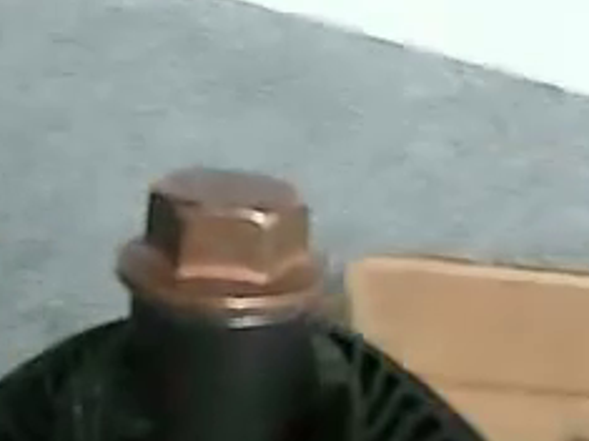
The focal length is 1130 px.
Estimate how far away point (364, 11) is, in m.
0.467
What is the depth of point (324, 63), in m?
0.440
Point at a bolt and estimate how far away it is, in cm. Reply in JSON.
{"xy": [224, 246], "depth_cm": 11.2}
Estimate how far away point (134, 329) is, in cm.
11.5
